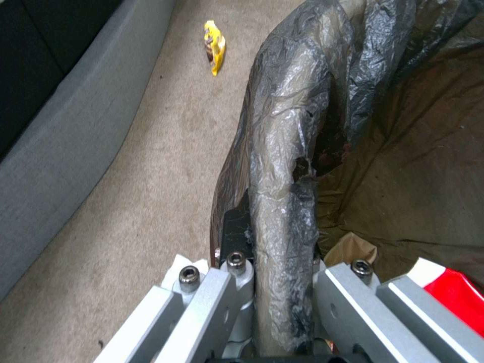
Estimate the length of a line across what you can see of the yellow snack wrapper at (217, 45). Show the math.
True size: about 6.7 cm
Endpoints: (205, 49), (225, 44)
Apparent size = sqrt((225 - 205)^2 + (49 - 44)^2) = 21 px
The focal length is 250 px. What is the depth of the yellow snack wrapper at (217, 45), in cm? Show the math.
Depth = focal length * true size / apparent size = 250 * 6.7 / 21 = 79.8 cm
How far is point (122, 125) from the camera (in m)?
0.666
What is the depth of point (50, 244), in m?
0.550
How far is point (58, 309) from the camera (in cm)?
48.7
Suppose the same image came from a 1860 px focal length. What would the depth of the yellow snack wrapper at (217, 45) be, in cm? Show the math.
Depth = focal length * true size / apparent size = 1860 * 6.7 / 21 = 593.4 cm
